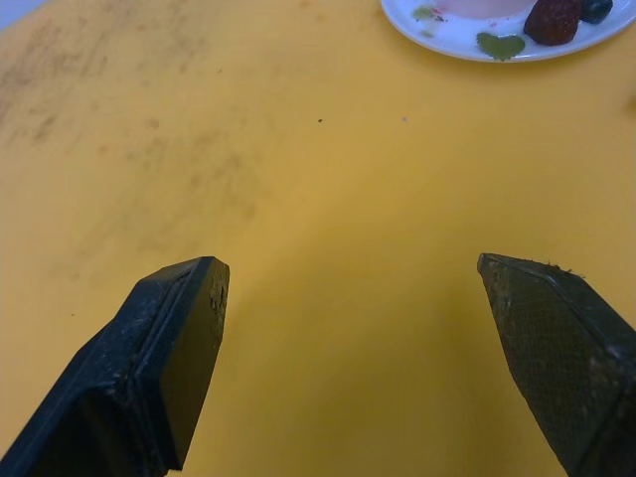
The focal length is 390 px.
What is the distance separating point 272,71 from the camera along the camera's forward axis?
219mm

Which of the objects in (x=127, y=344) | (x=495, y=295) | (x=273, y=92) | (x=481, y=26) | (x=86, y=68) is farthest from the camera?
(x=86, y=68)

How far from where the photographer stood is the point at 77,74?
0.269 meters

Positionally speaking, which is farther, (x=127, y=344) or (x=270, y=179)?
(x=270, y=179)

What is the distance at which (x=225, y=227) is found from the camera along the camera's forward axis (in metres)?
0.178

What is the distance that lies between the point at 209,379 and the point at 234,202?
4.46 inches

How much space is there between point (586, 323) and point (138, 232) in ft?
0.601

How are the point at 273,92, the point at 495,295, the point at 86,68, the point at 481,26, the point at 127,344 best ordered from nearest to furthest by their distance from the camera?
the point at 127,344, the point at 495,295, the point at 481,26, the point at 273,92, the point at 86,68

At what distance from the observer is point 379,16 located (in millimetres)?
216

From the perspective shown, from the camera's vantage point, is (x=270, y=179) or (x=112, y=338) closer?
(x=112, y=338)

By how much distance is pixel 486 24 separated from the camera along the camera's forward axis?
169 mm

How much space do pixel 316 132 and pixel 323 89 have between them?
0.028 meters

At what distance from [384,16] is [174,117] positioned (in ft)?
0.426

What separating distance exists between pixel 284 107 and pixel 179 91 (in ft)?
0.244

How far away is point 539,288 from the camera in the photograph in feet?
0.250

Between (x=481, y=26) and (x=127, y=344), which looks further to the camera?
(x=481, y=26)

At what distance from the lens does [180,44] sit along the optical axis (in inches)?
10.05

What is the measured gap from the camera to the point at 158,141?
216 millimetres

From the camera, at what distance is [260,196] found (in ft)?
0.596

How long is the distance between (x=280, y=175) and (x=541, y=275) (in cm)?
12.9

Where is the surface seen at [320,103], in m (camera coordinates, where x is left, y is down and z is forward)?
(0.000, -0.067, 0.199)

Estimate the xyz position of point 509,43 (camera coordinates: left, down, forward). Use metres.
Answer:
(-0.080, -0.083, 0.166)

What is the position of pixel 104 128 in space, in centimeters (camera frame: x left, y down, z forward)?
(13.0, -6.5, 23.4)
